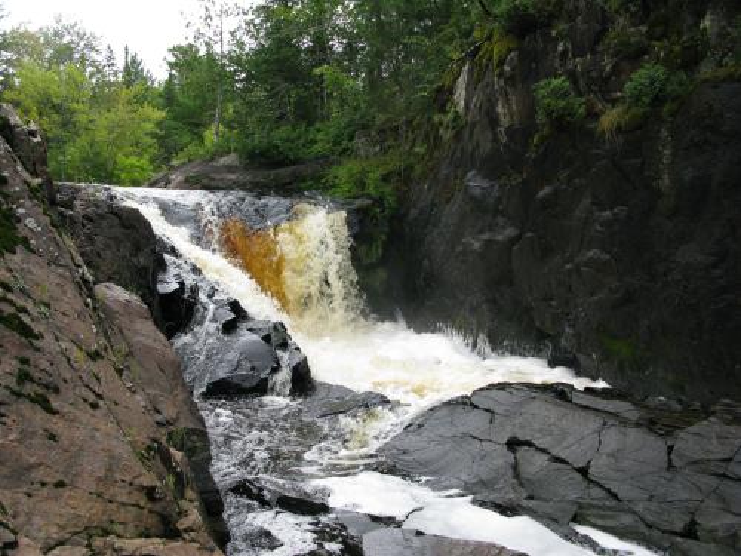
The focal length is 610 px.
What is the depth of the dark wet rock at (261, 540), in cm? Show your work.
Edge pixels: (245, 539), (279, 539)
True size ≈ 33.0 cm
Size in the image = 279 - 245 = 34 px
Depth = focal length * true size / size in the image = 610 * 33.0 / 34 = 592.1 cm
